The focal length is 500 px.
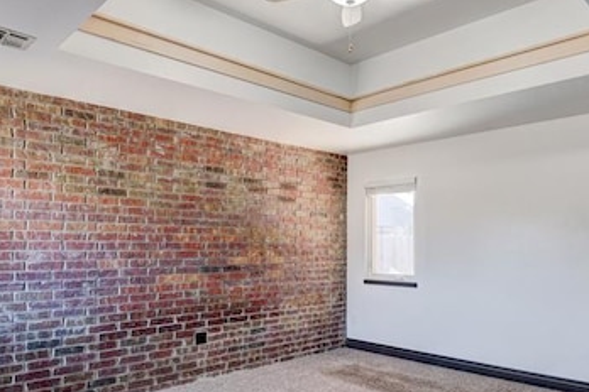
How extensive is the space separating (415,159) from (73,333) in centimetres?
373

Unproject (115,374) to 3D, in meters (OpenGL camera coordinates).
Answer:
(-1.47, -1.48, -4.08)

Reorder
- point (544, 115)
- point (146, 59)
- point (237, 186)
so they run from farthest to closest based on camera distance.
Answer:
point (237, 186), point (544, 115), point (146, 59)

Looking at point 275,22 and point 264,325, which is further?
point 264,325

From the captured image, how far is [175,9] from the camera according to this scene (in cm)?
358

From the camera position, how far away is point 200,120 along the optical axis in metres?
4.60

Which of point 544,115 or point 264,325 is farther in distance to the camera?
point 264,325

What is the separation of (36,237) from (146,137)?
1.20 meters

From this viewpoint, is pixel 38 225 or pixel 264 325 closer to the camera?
pixel 38 225

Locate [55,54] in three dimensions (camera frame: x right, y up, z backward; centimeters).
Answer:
(-143, 83, -320)

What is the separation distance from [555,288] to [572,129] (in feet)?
4.56

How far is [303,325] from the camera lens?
5.52m

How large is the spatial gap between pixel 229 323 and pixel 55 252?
1733 mm

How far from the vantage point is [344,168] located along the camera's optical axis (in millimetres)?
6152

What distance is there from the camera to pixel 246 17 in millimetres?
3912

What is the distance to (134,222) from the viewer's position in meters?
4.32

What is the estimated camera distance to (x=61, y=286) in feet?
12.8

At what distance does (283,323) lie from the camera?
17.5 feet

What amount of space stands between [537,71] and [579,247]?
5.35 ft

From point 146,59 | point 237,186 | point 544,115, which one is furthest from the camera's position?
point 237,186

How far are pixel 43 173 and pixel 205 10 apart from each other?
5.55ft

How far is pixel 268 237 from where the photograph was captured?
208 inches

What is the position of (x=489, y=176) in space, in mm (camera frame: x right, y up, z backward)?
(1911, 176, -4832)
